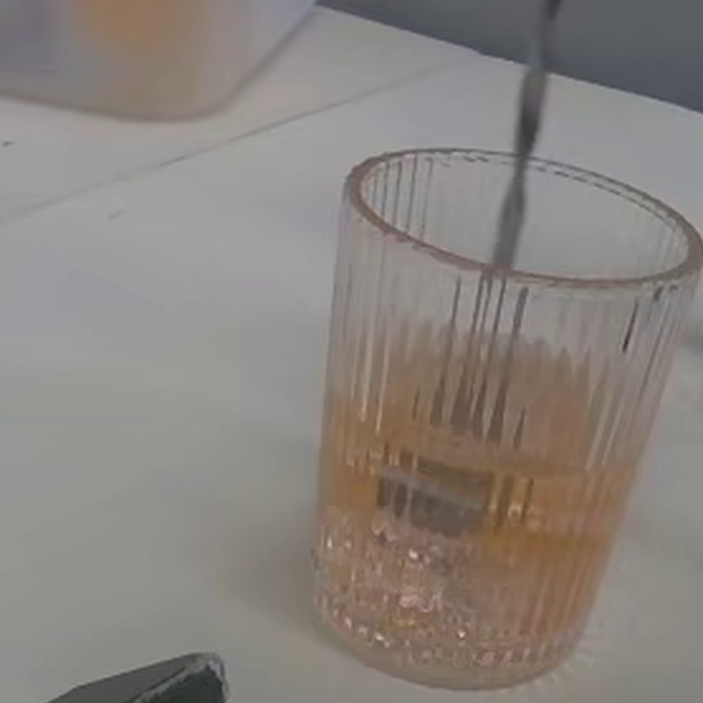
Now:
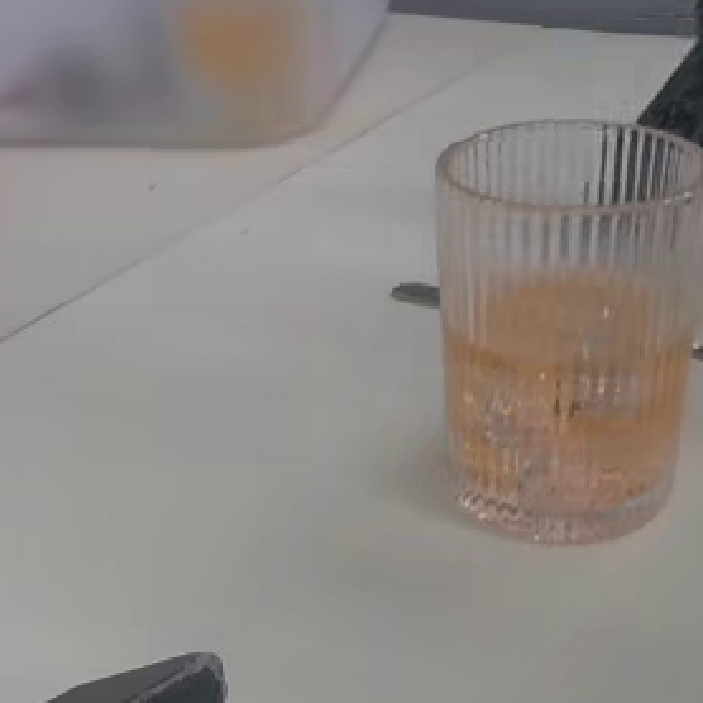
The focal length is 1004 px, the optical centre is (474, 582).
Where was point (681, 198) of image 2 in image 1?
[661, 284]
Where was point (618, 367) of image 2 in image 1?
[547, 480]
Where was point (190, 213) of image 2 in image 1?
[47, 184]
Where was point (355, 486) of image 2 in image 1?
[188, 568]
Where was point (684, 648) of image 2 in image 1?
out of view
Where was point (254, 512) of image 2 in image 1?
[46, 587]
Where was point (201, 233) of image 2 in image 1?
[54, 210]
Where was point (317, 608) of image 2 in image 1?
out of view
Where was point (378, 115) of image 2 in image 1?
[289, 113]
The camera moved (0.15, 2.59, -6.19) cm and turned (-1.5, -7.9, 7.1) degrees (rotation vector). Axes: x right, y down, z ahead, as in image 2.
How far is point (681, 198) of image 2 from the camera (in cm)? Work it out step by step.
Same point in image 1: (661, 284)
Lens distortion: small
With the camera's turn undone = (661, 284) rotated by (1.5, 7.9, -7.1) degrees = (769, 214)
Parallax in x = 769 − 681 = 88 px
Pixels from centre = 769 − 474 = 295 px
Depth = (focal length × move right − pixels from centre × move ahead) / parallax = (1004 × 0.15 − 295 × (-6.19)) / 88 = (150.6 − (-1826.05)) / 88 = 1976.65 / 88 = 22.5 cm
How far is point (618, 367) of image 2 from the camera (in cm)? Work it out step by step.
Same point in image 1: (547, 480)
Lens distortion: small
With the camera's turn undone = (547, 480) rotated by (1.5, 7.9, -7.1) degrees = (673, 434)
Parallax in y = 434 − 367 = 67 px
Pixels from centre = 434 − 582 = -148 px
Depth = (focal length × move down − pixels from centre × move ahead) / parallax = (1004 × 2.59 − (-148) × (-6.19)) / 67 = (2600.36 − 916.12) / 67 = 1684.24 / 67 = 25.1 cm
